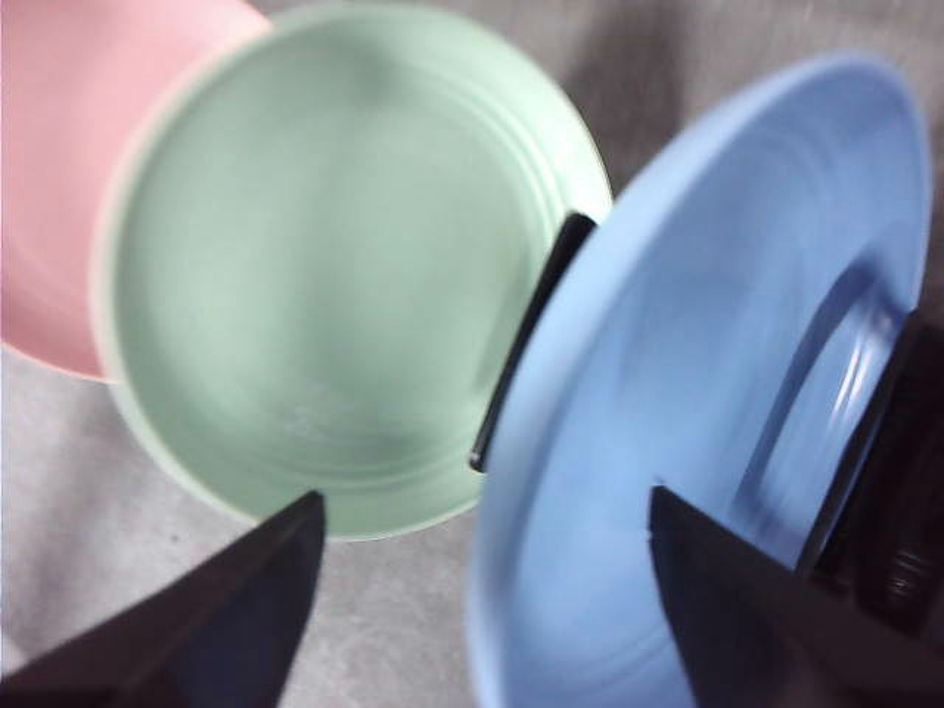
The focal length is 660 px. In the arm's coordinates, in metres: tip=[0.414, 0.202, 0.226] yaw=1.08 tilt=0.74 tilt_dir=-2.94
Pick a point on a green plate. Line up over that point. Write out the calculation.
Green plate: at (332, 221)
Where the gripper would land: (533, 507)
Offset right in the picture: about -0.112 m
Offset up in the picture: about 0.102 m
Picture right, in the arm's axes = (cos(yaw), sin(yaw)) = (cos(1.08), sin(1.08)) = (0.471, 0.882)
Picture up, in the arm's axes = (-sin(yaw), cos(yaw)) = (-0.882, 0.471)
Move = offset right * picture right + offset up * picture up = -0.112 * (0.471, 0.882) + 0.102 * (-0.882, 0.471) = (-0.143, -0.051) m
Target = tip + move = (0.414, 0.202) + (-0.143, -0.051) = (0.271, 0.151) m
Length of the move = sqrt((-0.143)^2 + (-0.051)^2) = 0.152 m
Already lined up (within 0.02 m)? 0.152 >= 0.02, so no
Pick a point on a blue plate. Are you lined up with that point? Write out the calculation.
Blue plate: at (710, 347)
Where the gripper would land: (533, 507)
Offset right in the picture: about 0.027 m
Offset up in the picture: about 0.042 m
Picture right, in the arm's axes = (cos(yaw), sin(yaw)) = (cos(1.08), sin(1.08)) = (0.471, 0.882)
Picture up, in the arm's axes = (-sin(yaw), cos(yaw)) = (-0.882, 0.471)
Move = offset right * picture right + offset up * picture up = 0.027 * (0.471, 0.882) + 0.042 * (-0.882, 0.471) = (-0.024, 0.044) m
Target = tip + move = (0.414, 0.202) + (-0.024, 0.044) = (0.390, 0.246) m
Length of the move = sqrt((-0.024)^2 + 0.044^2) = 0.050 m
Lined up (within 0.02 m)? 0.050 >= 0.02, so no
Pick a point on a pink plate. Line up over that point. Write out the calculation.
Pink plate: at (90, 65)
Where the gripper would land: (533, 507)
Offset right in the picture: about -0.262 m
Offset up in the picture: about 0.204 m
Picture right, in the arm's axes = (cos(yaw), sin(yaw)) = (cos(1.08), sin(1.08)) = (0.471, 0.882)
Picture up, in the arm's axes = (-sin(yaw), cos(yaw)) = (-0.882, 0.471)
Move = offset right * picture right + offset up * picture up = -0.262 * (0.471, 0.882) + 0.204 * (-0.882, 0.471) = (-0.303, -0.135) m
Target = tip + move = (0.414, 0.202) + (-0.303, -0.135) = (0.111, 0.067) m
Length of the move = sqrt((-0.303)^2 + (-0.135)^2) = 0.332 m
Already lined up (within 0.02 m)? 0.332 >= 0.02, so no
